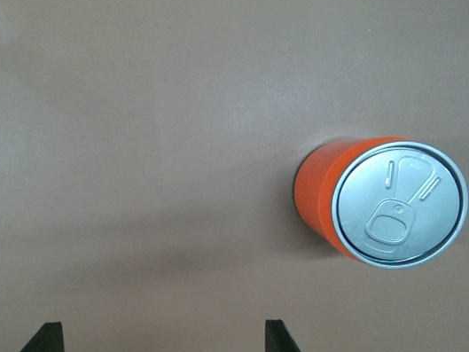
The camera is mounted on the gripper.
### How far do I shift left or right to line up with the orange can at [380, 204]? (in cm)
26.2 cm right

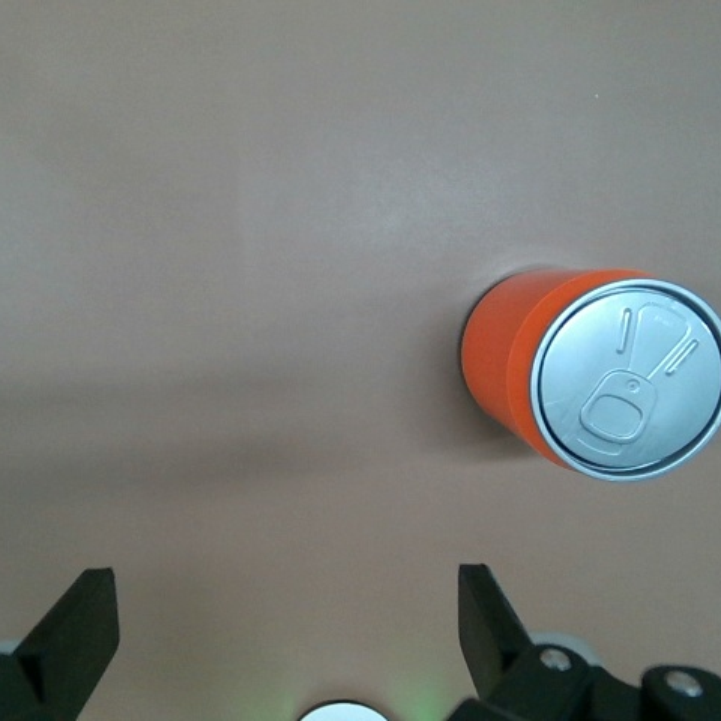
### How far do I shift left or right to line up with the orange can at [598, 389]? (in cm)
23.2 cm right

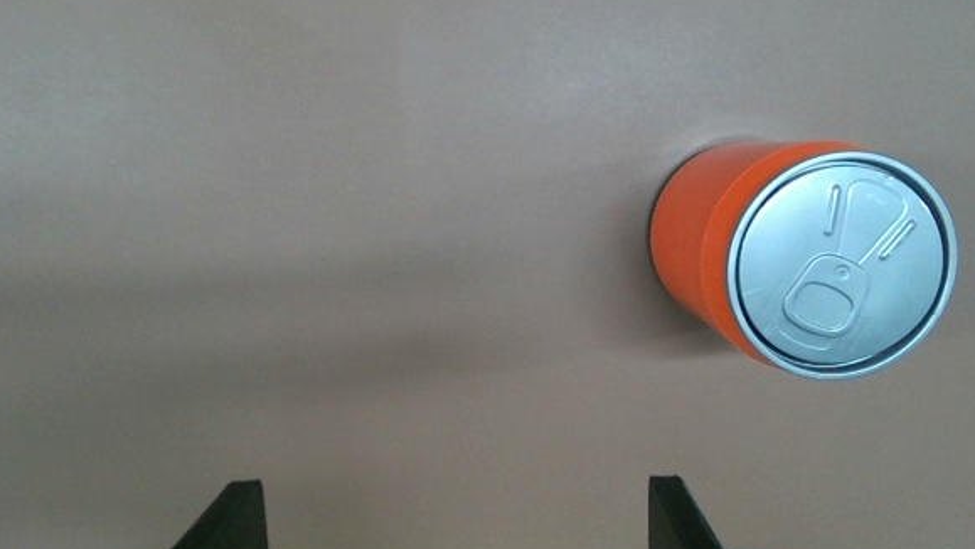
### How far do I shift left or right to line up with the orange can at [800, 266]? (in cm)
22.8 cm right

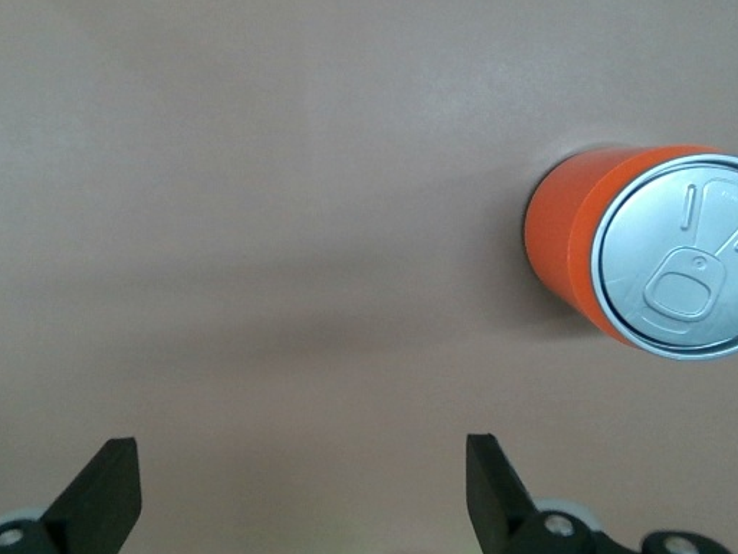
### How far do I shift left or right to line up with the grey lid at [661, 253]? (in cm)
26.9 cm right

